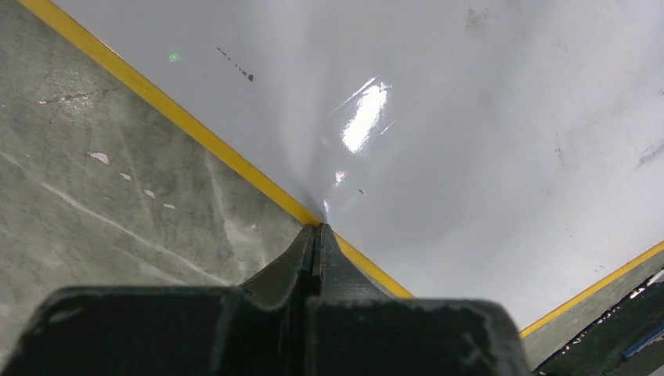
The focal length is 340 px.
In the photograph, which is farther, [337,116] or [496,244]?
[496,244]

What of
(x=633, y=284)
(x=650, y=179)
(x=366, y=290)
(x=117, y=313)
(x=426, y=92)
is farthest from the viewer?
(x=633, y=284)

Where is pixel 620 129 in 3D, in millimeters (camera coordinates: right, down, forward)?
(135, -28, 156)

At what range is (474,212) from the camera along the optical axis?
16.6 centimetres

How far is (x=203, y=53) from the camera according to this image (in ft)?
0.363

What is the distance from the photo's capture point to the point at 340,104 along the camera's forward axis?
127 mm

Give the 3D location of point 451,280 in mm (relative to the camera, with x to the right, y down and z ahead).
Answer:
(68, 50, 189)

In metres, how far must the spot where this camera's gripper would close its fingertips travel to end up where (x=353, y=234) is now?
0.020

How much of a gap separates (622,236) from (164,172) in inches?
9.69

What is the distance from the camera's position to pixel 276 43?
113 mm

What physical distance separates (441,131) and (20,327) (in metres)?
0.210

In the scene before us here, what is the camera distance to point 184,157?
0.423 feet

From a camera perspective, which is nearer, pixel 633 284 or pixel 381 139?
pixel 381 139

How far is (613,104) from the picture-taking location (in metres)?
0.148

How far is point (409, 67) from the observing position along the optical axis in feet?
0.408

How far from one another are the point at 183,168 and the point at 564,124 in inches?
6.45

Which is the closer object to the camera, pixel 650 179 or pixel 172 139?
pixel 172 139

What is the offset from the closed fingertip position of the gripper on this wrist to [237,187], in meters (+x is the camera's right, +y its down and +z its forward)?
(-0.032, -0.019, -0.010)

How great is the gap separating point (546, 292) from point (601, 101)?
12.3cm

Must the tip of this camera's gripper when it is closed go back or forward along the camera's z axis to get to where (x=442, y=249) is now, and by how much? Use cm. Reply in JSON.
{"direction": "forward", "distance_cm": 2.6}

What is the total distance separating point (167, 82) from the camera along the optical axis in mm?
113

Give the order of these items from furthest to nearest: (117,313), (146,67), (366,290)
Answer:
(146,67) → (366,290) → (117,313)

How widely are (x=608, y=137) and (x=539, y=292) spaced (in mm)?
103

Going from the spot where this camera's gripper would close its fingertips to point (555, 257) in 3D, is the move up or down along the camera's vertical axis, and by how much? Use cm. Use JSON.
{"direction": "down", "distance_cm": 2.2}

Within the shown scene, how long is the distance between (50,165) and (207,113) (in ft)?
0.200

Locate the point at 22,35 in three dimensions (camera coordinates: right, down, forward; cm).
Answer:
(-9.3, -4.7, 10.1)

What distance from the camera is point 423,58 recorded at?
12.3 cm
